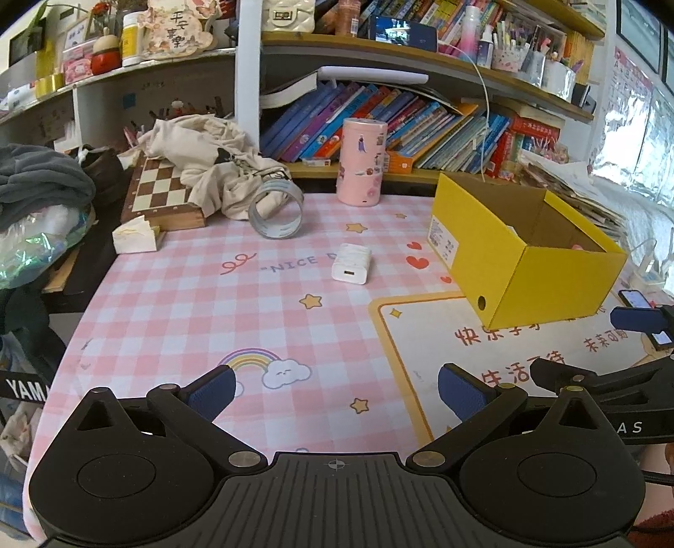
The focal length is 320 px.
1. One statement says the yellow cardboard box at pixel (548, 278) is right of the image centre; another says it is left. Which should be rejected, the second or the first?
the second
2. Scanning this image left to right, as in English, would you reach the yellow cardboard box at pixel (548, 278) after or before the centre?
after
